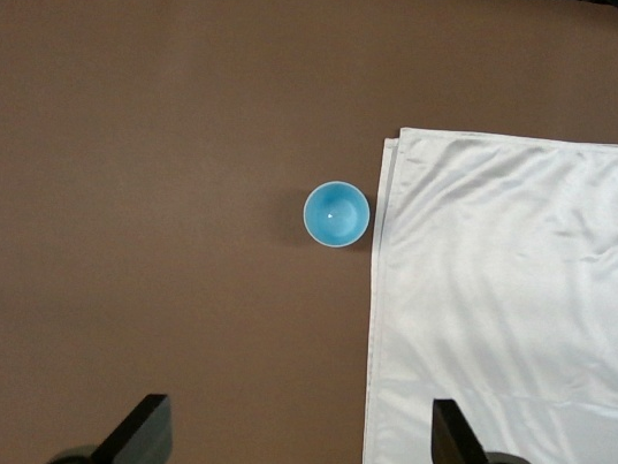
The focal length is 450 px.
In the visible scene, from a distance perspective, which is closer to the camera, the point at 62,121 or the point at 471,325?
the point at 471,325

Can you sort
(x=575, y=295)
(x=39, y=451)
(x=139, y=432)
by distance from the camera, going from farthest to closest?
(x=39, y=451) → (x=575, y=295) → (x=139, y=432)

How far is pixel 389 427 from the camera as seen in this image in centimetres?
59.0

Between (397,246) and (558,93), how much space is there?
0.295m

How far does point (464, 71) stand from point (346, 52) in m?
0.159

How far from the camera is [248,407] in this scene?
608 millimetres

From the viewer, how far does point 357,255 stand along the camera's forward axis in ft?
1.970

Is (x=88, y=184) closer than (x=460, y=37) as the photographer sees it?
No

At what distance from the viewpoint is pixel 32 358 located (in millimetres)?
633

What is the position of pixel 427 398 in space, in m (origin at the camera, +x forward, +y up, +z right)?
(0.586, -0.226, 0.160)

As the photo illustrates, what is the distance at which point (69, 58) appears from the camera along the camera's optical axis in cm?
63.8

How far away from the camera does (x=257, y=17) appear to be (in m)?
0.618

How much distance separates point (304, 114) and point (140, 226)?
271 mm

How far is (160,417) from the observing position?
0.143 meters

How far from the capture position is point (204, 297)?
61.6cm

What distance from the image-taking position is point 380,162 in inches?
23.63

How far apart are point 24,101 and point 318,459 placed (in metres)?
0.641

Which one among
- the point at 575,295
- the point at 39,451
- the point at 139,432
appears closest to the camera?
the point at 139,432

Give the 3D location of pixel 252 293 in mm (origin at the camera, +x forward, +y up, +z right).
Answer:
(612, -84, -76)

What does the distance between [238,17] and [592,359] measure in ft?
2.176

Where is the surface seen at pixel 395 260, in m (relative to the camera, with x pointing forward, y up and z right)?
(0.594, -0.039, 0.116)

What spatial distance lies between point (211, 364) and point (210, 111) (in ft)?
1.138
